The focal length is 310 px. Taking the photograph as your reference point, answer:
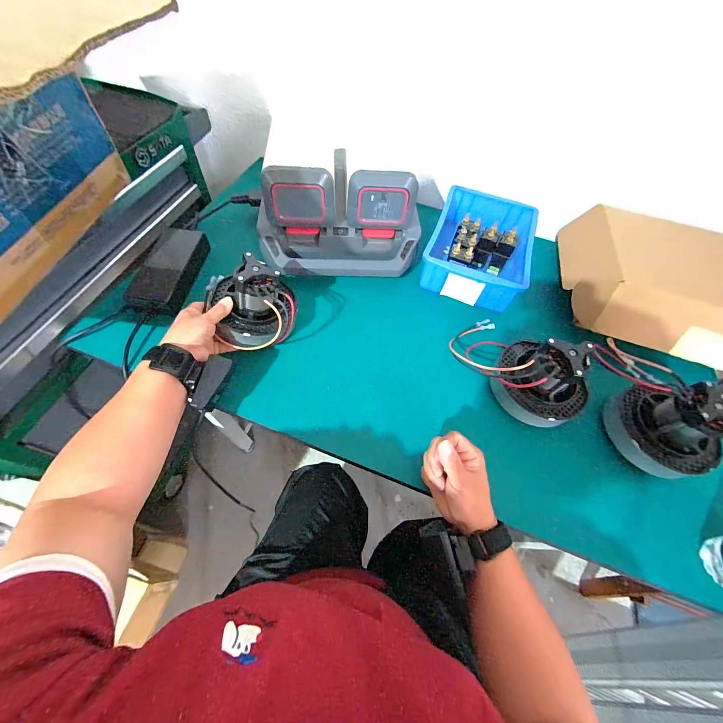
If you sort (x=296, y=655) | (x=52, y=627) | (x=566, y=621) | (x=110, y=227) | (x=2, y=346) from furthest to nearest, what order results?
(x=566, y=621) > (x=110, y=227) > (x=2, y=346) > (x=296, y=655) > (x=52, y=627)

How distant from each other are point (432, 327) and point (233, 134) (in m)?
0.692

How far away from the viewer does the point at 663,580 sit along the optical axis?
0.380 metres

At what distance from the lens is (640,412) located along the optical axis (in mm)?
422

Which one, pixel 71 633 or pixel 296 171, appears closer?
pixel 71 633

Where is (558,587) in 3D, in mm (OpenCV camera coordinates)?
(642, 739, 1008)

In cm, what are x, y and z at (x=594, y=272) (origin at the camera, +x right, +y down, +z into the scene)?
(37.5, -14.4, 49.7)

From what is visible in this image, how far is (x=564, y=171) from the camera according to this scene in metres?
1.166

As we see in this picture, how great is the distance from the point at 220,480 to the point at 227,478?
0.072 feet

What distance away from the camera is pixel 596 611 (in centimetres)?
98.1

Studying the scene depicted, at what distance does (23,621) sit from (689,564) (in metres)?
0.643

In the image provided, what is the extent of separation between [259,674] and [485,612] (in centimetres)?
24.3

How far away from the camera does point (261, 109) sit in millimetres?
688

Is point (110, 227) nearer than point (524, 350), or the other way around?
point (524, 350)

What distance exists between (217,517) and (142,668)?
0.997 metres

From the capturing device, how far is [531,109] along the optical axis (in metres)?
1.024

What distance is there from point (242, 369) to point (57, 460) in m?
0.216

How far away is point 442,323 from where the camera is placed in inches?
21.79

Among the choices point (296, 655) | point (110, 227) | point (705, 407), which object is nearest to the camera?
point (296, 655)

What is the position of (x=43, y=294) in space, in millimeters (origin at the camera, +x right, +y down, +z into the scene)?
(-494, -103, 479)

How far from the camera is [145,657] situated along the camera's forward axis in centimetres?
16.7

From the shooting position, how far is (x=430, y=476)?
36.4cm
